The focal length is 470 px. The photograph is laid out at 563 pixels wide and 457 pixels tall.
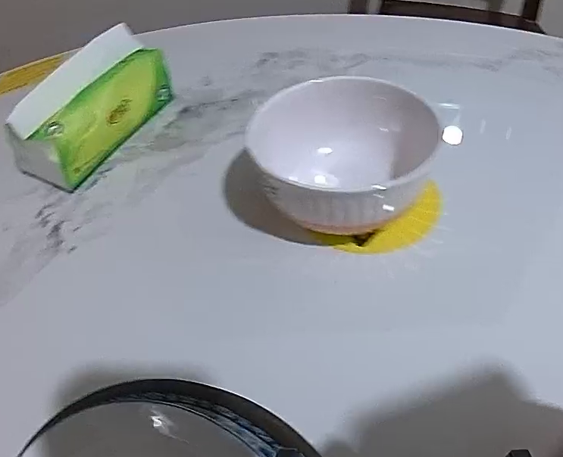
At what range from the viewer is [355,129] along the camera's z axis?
0.317 metres

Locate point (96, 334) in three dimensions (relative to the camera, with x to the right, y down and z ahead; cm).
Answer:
(-11.8, 5.8, 27.1)

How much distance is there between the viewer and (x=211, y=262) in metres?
0.293

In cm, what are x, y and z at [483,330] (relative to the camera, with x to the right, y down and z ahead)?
(11.1, 5.5, 23.5)

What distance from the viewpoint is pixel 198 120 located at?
40.2 centimetres

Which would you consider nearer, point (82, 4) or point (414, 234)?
point (414, 234)

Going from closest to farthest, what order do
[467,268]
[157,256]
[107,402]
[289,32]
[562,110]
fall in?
[107,402], [467,268], [157,256], [562,110], [289,32]

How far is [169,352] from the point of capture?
25.4cm

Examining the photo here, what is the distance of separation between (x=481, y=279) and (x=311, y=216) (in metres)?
0.108

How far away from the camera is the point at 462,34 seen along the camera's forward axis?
1.583ft

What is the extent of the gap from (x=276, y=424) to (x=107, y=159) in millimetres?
288

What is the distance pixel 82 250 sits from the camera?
320 mm

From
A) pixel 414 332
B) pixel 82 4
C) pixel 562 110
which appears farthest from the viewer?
pixel 82 4

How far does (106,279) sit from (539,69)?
450 millimetres

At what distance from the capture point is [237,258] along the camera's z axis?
0.292 m

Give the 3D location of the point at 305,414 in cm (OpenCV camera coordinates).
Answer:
(1.0, 9.2, 21.9)

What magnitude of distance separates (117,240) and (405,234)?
198mm

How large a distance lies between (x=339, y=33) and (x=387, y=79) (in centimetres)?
11.6

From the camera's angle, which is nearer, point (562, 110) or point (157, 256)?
point (157, 256)

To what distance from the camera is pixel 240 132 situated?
38.0 cm

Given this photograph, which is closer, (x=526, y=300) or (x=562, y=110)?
(x=526, y=300)

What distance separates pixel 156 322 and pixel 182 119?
0.678 ft

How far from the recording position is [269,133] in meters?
0.289
